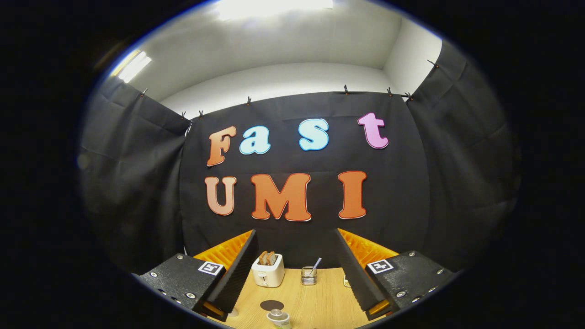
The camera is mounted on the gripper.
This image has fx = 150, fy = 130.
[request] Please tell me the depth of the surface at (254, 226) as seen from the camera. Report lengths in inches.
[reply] ~30.5 in.
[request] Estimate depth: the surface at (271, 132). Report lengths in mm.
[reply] ~905 mm.
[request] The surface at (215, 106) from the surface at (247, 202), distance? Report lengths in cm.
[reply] ~140.8 cm.
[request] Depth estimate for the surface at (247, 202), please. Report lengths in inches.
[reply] ~31.9 in.
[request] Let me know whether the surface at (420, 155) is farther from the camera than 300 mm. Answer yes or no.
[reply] Yes.
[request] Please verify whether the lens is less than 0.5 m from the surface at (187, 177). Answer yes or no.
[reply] No.
